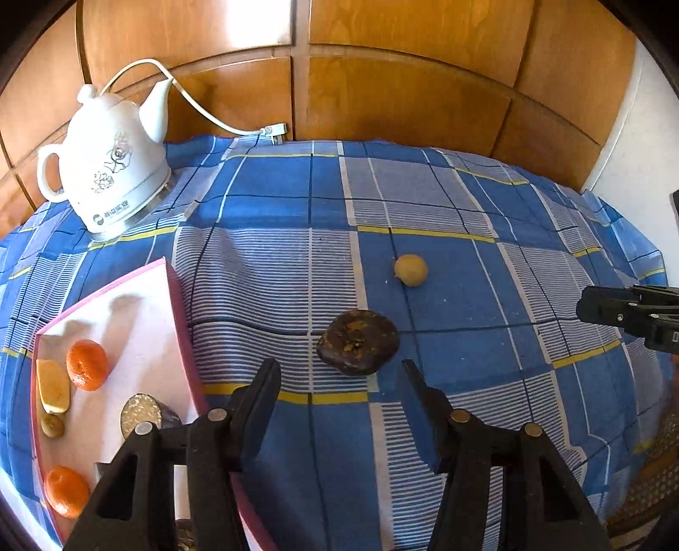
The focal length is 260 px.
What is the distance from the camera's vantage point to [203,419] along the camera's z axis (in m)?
0.069

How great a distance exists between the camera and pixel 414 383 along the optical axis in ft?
0.311

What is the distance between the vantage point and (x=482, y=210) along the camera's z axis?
0.286m

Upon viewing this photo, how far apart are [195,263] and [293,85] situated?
12.35 inches

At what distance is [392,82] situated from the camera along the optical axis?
0.974ft

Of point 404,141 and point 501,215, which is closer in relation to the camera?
point 501,215

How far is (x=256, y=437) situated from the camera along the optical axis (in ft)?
0.242

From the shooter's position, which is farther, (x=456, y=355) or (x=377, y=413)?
(x=456, y=355)

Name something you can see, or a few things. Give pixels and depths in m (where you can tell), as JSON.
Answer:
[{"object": "small round yellow fruit", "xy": [410, 270], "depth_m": 0.200}, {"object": "dark brown wrinkled fruit", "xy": [358, 342], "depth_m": 0.150}, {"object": "white ceramic kettle", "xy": [108, 169]}, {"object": "white cord", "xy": [203, 114]}, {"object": "yellow wedge", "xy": [52, 385]}]

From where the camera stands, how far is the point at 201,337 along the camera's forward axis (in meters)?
0.157

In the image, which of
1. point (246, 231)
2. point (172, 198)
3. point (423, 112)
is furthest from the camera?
point (423, 112)

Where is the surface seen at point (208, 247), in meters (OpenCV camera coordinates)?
(-0.113, -0.043, 0.207)

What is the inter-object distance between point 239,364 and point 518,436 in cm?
14.8

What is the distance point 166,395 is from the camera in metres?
0.141

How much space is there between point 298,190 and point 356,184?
6.9cm

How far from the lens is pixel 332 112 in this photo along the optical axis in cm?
34.0

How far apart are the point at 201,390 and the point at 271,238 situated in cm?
14.4

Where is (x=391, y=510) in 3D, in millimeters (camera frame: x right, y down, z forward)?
(32, 128, 114)
